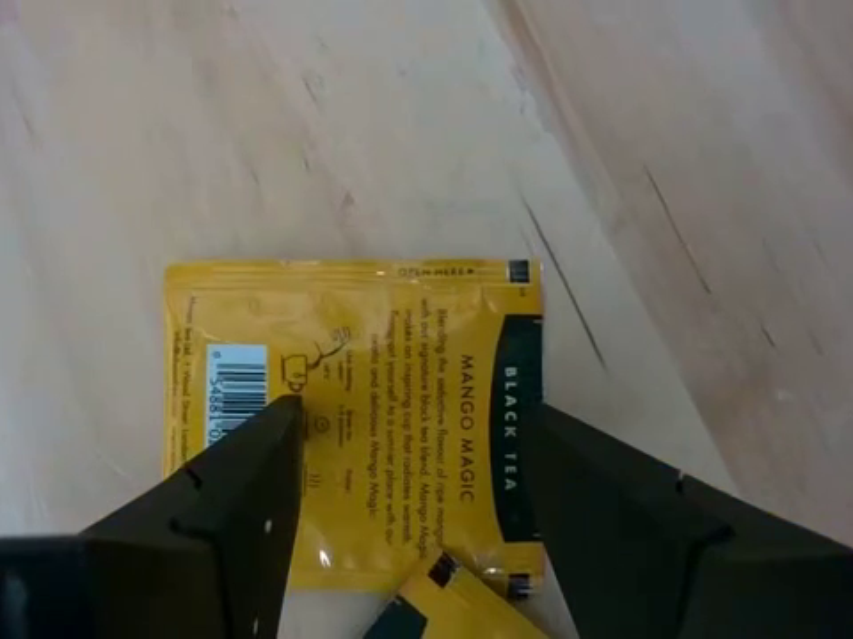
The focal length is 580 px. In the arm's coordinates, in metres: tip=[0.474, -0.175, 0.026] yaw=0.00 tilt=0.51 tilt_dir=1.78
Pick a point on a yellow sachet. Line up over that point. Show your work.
Yellow sachet: at (390, 384)
Spot straight below the gripper: (421, 425)
Offset right in the picture ≈ -0.006 m
Offset up in the picture ≈ 0.008 m
Picture right, in the arm's axes = (cos(yaw), sin(yaw)) = (cos(0.00), sin(0.00)) = (1.000, 0.000)
Picture up, in the arm's axes = (-sin(yaw), cos(yaw)) = (0.000, 1.000)
Move = offset right × picture right + offset up × picture up = -0.006 × (1.000, 0.000) + 0.008 × (0.000, 1.000) = (-0.006, 0.008) m
Target = tip + move = (0.474, -0.175) + (-0.006, 0.008) = (0.468, -0.167) m
Distance to move = √((-0.006)² + 0.008²) = 0.010 m
Already lined up (within 0.02 m)? 0.010 < 0.02, so yes
